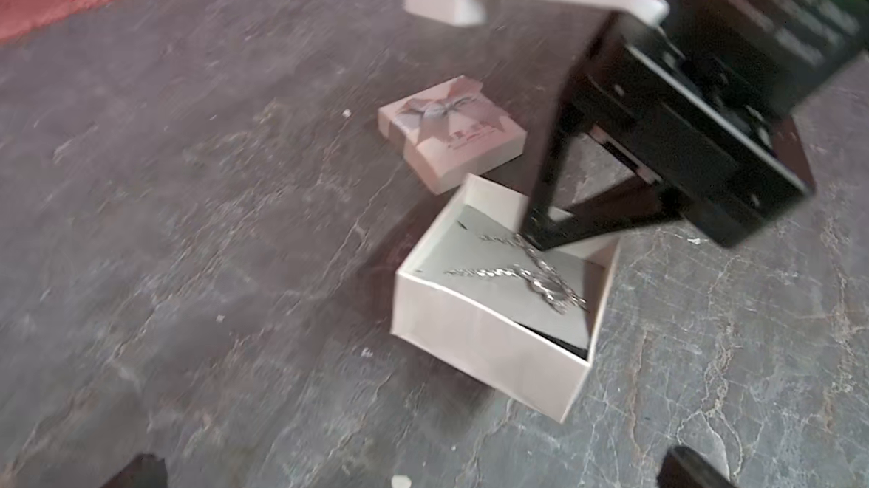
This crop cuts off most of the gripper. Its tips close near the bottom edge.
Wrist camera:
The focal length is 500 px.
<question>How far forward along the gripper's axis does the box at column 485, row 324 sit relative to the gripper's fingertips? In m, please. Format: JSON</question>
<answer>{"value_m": 0.078}</answer>
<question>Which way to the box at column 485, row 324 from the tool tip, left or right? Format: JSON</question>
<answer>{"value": "right"}</answer>
